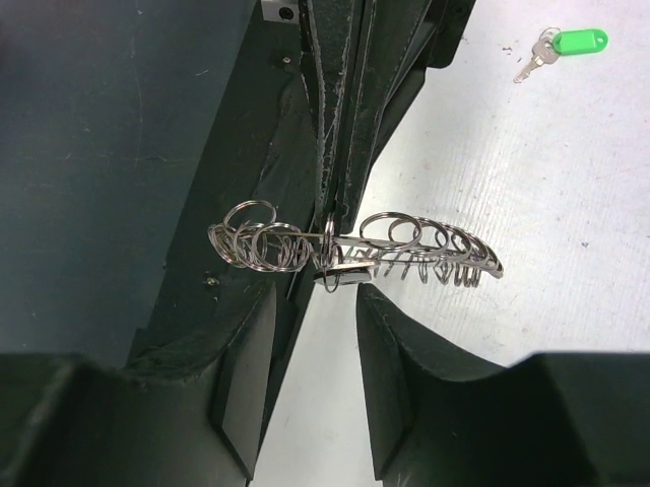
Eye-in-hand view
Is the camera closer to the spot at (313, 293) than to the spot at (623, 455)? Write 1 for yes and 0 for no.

0

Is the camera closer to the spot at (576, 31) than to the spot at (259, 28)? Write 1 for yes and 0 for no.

1

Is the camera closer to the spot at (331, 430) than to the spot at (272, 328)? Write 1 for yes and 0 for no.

0

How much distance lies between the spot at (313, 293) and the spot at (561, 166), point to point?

about 10 inches

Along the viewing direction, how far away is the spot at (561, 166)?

about 14 inches

